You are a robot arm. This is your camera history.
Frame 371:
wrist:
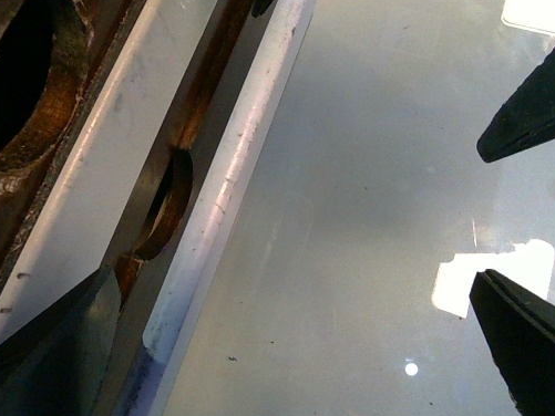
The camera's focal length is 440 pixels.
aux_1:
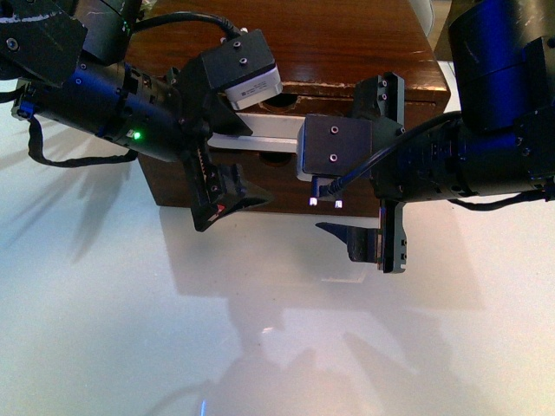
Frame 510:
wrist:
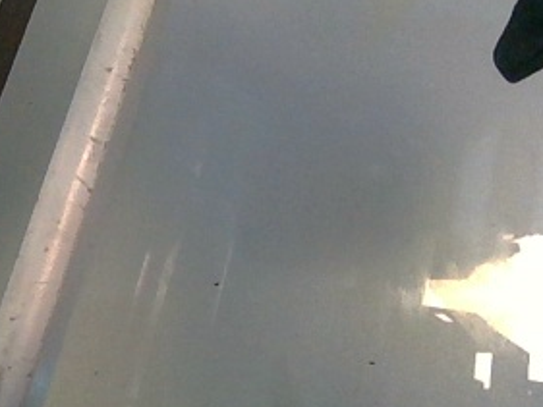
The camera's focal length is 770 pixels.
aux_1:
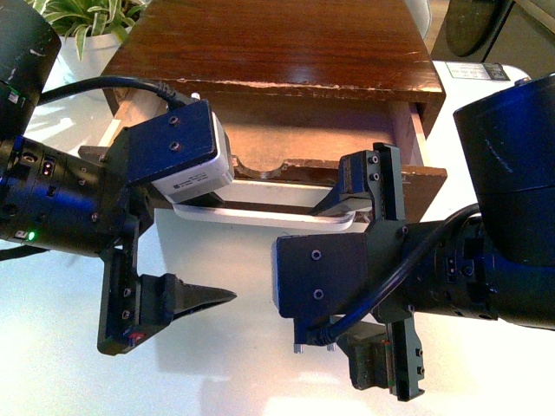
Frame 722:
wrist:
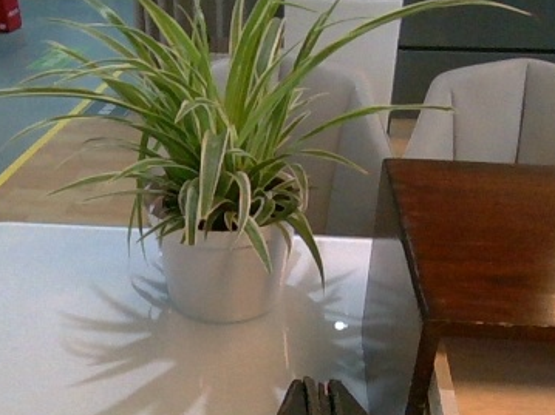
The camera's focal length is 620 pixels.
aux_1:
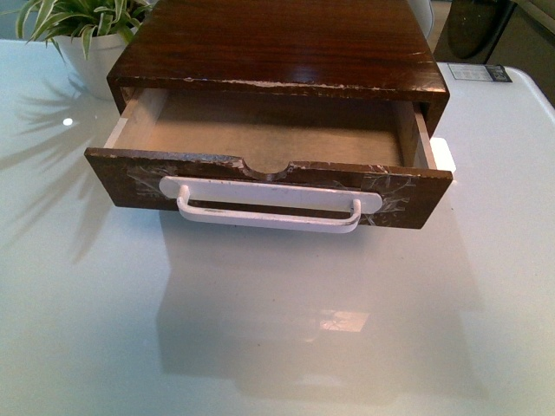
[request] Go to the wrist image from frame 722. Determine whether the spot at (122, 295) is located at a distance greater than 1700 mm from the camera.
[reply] no
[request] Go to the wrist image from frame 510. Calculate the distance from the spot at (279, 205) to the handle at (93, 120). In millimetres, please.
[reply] 191 mm
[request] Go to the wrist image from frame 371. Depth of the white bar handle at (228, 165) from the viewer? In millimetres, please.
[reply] 99 mm
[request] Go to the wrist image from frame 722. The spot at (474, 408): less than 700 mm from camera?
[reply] yes
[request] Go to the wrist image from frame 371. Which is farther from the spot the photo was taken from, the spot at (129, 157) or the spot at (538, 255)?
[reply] the spot at (538, 255)
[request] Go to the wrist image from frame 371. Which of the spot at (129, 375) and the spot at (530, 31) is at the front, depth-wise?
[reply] the spot at (129, 375)
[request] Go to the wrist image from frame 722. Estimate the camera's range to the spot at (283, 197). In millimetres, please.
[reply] 646 mm
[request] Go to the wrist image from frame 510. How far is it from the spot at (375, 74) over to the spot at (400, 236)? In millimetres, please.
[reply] 67 mm
